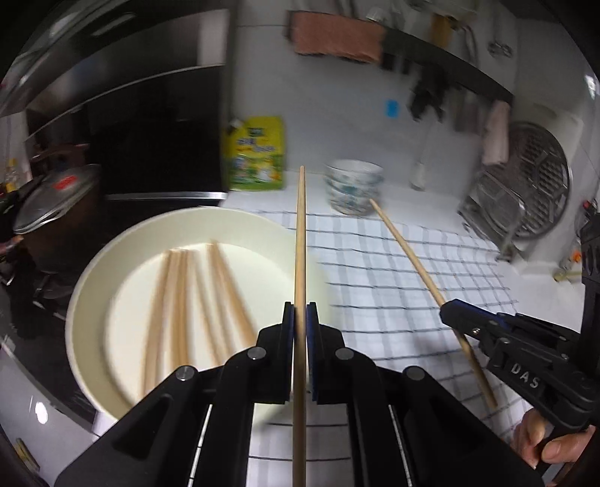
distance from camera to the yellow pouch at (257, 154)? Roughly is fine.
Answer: Around 19 inches
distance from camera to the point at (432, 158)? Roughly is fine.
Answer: Around 20 inches
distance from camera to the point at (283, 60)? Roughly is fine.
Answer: Around 15 inches
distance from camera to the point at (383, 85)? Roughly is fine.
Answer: Around 16 inches
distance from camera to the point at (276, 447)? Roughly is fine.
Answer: Around 6 inches
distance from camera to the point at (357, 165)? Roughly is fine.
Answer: Around 19 inches
